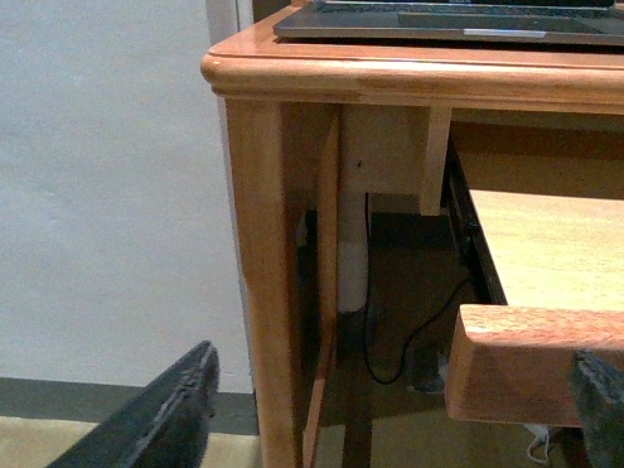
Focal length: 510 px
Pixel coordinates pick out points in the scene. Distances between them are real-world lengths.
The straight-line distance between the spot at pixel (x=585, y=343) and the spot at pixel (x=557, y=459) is 84.4 cm.
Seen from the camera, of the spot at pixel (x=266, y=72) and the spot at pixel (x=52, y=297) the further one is the spot at pixel (x=52, y=297).
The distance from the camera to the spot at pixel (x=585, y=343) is 17.1 cm.
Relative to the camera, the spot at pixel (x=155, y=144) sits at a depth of 66.1 cm.
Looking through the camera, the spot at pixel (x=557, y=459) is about 85.0 cm away.
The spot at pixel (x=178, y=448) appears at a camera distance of 8.0 cm.
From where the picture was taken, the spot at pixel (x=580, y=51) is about 31.7 cm away.
